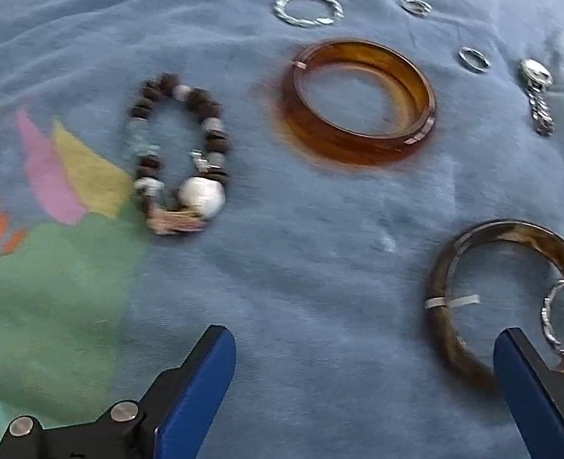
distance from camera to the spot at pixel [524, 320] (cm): 13.3
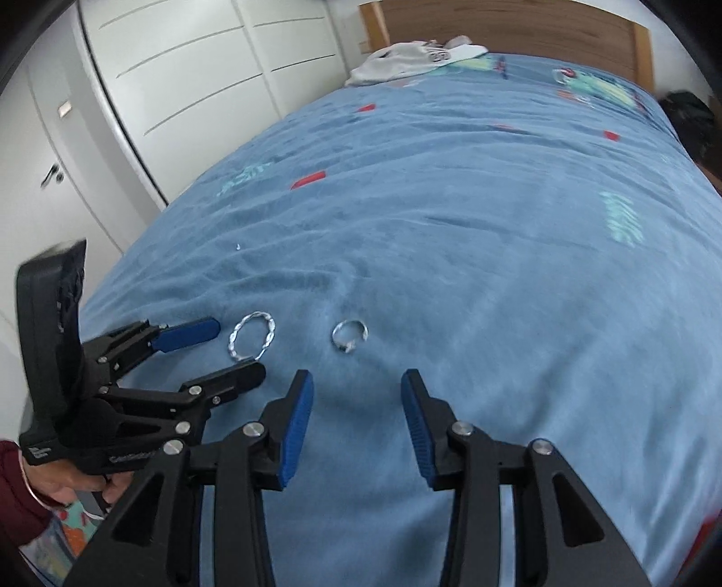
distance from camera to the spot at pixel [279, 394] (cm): 15.0
